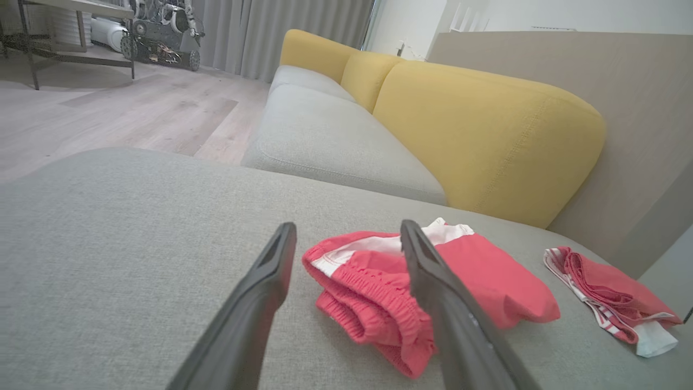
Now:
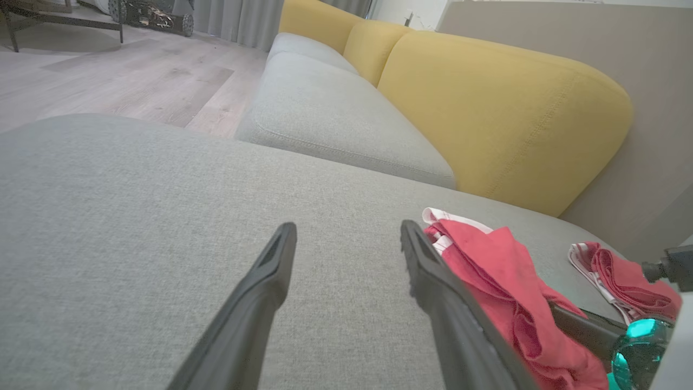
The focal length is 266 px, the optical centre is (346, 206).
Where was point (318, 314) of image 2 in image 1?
[314, 305]
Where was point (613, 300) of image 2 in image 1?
[584, 298]
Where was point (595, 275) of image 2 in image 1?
[568, 276]
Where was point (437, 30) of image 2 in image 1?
[427, 59]
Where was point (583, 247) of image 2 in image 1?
[556, 251]
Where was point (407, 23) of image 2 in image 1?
[399, 53]
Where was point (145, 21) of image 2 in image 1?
[154, 58]
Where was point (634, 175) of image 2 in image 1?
[613, 186]
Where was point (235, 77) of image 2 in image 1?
[239, 108]
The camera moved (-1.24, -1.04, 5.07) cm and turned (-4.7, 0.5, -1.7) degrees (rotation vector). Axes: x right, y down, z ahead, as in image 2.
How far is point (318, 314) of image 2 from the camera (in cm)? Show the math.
Match in image 1: (314, 305)
Lens distortion: small
With the camera's turn undone = (314, 305) rotated by (4.7, -0.5, 1.7) degrees = (310, 280)
Disparity in y = 280 − 314 = -34 px
Pixels from centre = 280 − 206 = 74 px
Depth = (focal length × move down − pixels from centre × move ahead) ÷ disparity = (266 × (-1.04) − 74 × 5.07) ÷ (-34) = (-276.64 − 375.18) ÷ (-34) = -651.82 ÷ (-34) = 19.2 cm
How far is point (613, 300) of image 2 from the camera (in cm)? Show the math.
Match in image 1: (584, 298)
Lens distortion: too large to triangulate
Depth ≈ 32.6 cm
